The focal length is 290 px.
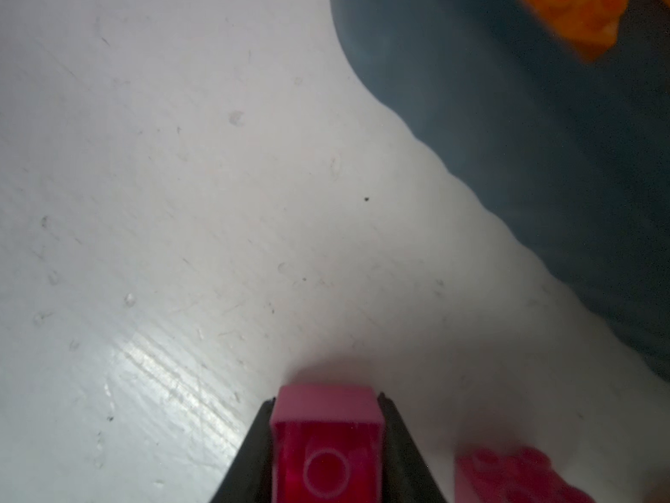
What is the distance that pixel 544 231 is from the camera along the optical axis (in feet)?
0.264

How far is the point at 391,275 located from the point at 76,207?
0.364ft

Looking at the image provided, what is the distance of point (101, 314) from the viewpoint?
99mm

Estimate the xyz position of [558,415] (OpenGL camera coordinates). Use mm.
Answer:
(81, -56, -108)

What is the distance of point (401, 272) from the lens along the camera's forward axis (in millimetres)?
104

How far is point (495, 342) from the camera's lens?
0.106 meters

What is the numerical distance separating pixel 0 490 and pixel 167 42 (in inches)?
6.17

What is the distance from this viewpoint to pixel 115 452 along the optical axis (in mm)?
101

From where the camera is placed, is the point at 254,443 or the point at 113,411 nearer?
the point at 254,443

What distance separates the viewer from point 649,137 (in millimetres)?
103

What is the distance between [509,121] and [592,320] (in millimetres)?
94

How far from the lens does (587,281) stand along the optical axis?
0.085 metres

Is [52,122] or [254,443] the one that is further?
[52,122]

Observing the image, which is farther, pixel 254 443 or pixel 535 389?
pixel 535 389

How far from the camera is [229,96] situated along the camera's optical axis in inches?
3.87

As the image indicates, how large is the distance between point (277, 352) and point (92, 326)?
64 millimetres

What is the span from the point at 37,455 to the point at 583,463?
0.195m

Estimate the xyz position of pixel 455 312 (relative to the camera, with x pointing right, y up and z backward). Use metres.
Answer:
(0.043, -0.020, -0.105)

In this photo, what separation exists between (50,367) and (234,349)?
6.4cm

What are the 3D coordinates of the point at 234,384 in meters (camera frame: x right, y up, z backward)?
(-0.035, -0.044, -0.102)

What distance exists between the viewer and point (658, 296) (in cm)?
6.3
